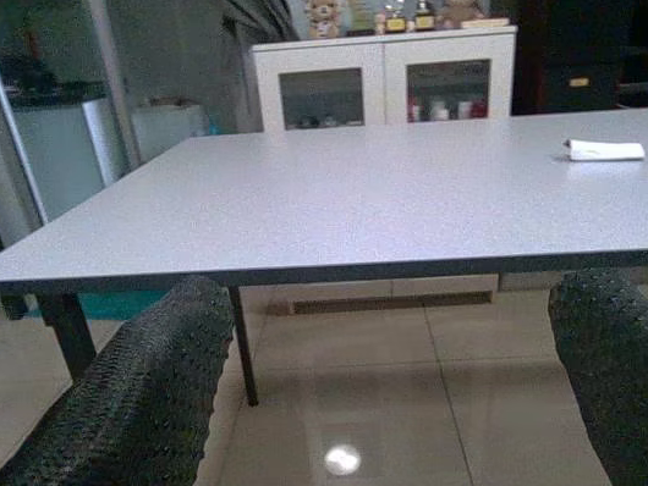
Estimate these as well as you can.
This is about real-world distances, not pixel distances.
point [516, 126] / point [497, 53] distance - 561 mm
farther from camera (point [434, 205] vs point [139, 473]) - point [434, 205]
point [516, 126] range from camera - 876 mm
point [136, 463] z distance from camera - 62 mm
